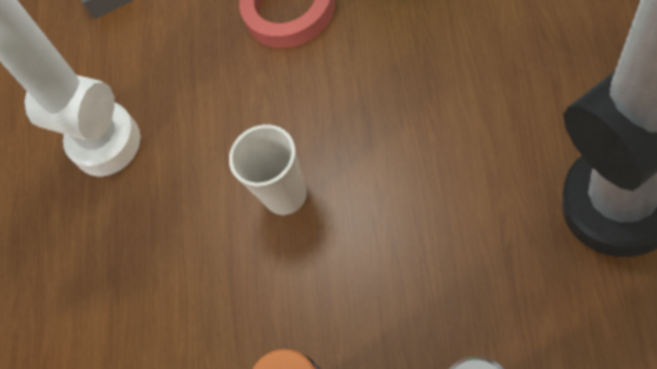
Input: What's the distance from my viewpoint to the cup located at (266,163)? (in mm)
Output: 888 mm
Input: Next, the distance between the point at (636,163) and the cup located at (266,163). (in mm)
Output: 388 mm
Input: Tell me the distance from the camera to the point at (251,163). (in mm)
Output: 870 mm
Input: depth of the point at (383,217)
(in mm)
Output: 875 mm
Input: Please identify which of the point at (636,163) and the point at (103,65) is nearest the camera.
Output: the point at (636,163)
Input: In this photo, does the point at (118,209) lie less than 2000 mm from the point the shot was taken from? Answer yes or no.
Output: yes
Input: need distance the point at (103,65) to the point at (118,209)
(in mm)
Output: 203 mm
